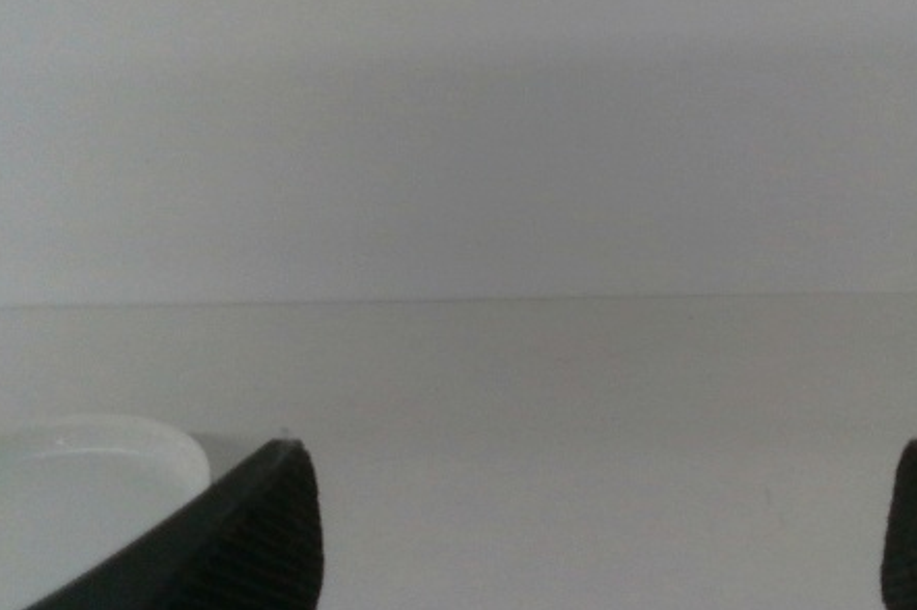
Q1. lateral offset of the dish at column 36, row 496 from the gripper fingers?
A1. Roughly 10.0 inches left for the dish at column 36, row 496.

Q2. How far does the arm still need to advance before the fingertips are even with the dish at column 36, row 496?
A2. 11.0 inches ahead.

